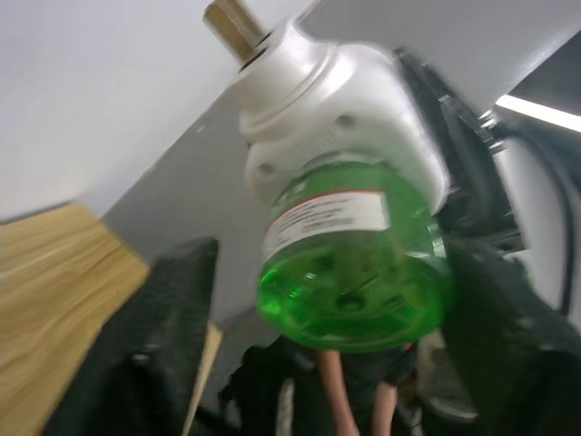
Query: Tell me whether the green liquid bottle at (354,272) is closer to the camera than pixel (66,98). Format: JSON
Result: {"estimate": true}
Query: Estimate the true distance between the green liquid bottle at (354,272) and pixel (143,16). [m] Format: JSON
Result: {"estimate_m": 0.297}
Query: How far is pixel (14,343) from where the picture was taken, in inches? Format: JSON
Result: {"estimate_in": 11.8}
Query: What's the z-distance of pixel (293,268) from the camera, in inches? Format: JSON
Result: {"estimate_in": 3.1}
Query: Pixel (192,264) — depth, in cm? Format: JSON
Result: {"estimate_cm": 8.3}
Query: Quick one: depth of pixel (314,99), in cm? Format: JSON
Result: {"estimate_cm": 8.9}
